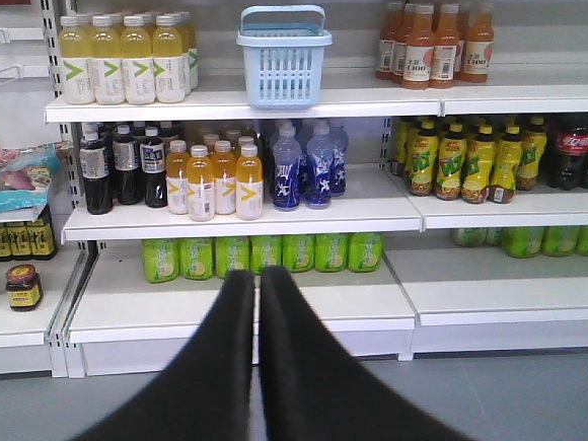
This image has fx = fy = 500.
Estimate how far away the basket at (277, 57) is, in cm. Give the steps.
Physical span: about 16.1 cm
Endpoints: (244, 57), (322, 57)
Apparent span = 322 - 244 = 78 px
Depth = focal length * physical span / apparent span = 500 * 16.1 / 78 = 103.2 cm
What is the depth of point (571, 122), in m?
1.349
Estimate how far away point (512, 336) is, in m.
1.350
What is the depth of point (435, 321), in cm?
130.3
